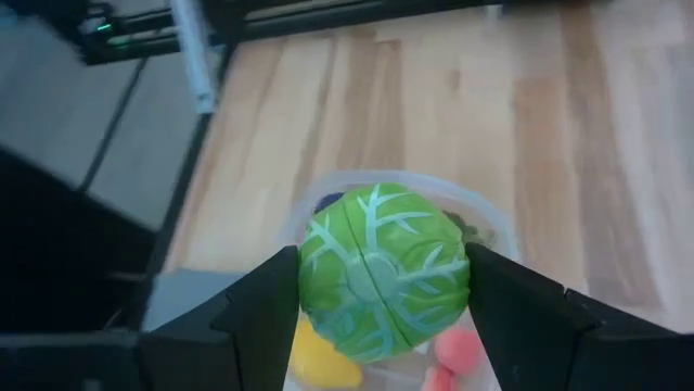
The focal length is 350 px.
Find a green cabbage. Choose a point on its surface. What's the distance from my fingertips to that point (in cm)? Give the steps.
Where the fingertips would meet: pixel (382, 258), depth ≈ 10.9 cm
Green cabbage: pixel (382, 270), depth ≈ 8.8 cm
Forward = object depth - fingertip depth = 8.8 - 10.9 = -2.1 cm
Right of the fingertips ≈ -0.2 cm
Down from the fingertips ≈ 0.0 cm
Distance = √(forward² + right² + down²) = √((-2.1)² + (-0.2)² + 0.0²) = 2.1 cm
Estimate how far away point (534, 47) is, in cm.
31.6
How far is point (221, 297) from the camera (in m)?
0.072
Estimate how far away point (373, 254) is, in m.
0.088
